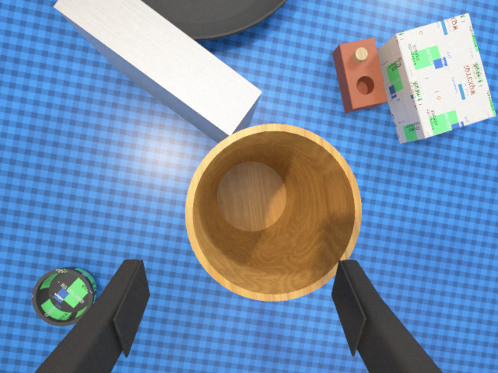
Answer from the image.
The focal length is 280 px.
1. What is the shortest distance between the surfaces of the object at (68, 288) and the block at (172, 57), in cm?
17.6 centimetres
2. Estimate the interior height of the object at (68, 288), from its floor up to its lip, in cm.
1.4 centimetres
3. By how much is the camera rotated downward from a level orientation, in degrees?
86 deg
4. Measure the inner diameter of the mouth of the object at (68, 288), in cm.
4.7 centimetres
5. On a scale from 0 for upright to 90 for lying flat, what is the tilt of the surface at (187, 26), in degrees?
67 deg
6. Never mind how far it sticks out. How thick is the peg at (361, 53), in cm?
1.2 centimetres
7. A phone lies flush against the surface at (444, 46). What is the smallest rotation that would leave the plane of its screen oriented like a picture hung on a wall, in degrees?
90 deg
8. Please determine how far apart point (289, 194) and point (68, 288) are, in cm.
23.5 centimetres
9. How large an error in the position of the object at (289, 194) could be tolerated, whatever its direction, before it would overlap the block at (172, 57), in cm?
0.6 centimetres
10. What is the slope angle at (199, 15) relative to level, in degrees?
0 deg
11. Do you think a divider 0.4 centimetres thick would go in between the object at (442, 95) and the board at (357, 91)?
Yep
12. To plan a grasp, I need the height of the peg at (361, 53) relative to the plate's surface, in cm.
0.7 centimetres
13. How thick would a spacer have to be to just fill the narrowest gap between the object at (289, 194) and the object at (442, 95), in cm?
12.5 centimetres
